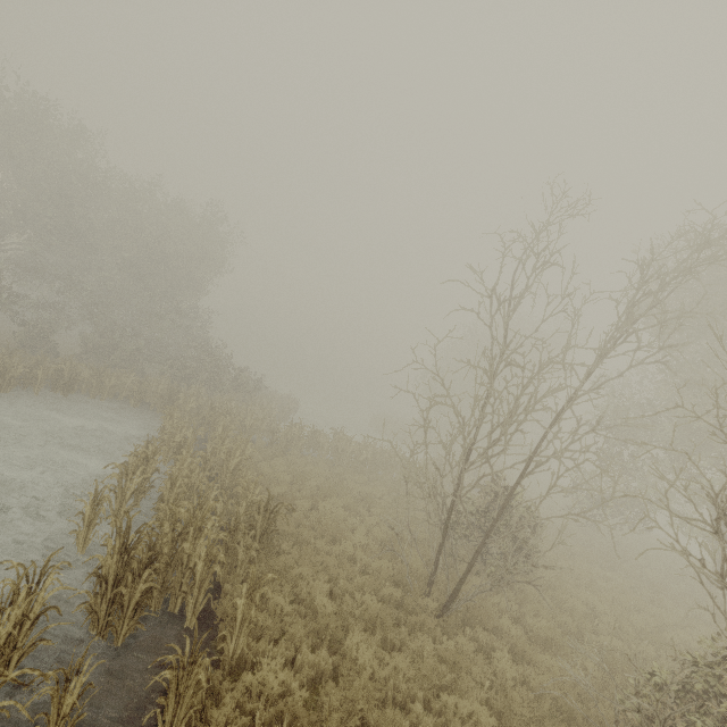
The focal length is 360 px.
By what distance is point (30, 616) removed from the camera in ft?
15.9

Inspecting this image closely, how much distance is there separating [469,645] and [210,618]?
5.29 metres

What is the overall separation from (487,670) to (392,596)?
232 centimetres

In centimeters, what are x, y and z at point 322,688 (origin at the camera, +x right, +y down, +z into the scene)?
(-68, 536, 599)

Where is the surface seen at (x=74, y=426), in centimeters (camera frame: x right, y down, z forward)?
(-1185, 258, 1490)

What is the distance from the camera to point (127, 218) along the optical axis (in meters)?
27.8

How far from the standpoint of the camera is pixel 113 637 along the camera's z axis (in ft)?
19.2

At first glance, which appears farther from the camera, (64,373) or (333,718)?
(64,373)

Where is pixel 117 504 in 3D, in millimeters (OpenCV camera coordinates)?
(-5899, 3392, 8719)

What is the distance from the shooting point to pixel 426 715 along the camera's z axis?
6.09 m

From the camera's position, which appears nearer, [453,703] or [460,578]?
[453,703]

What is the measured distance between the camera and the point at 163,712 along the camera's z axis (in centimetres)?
491

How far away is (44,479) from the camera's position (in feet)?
33.3

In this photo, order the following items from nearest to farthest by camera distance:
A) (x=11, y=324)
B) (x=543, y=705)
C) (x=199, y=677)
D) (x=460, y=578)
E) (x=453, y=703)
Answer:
(x=199, y=677) → (x=453, y=703) → (x=543, y=705) → (x=460, y=578) → (x=11, y=324)

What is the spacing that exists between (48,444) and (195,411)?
7406 mm

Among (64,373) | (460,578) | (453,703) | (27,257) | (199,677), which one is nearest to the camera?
(199,677)

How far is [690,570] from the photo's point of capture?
62.2ft

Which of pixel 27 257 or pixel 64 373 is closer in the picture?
pixel 64 373

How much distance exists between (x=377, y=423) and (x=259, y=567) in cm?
3464

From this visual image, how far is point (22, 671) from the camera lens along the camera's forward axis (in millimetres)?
3234
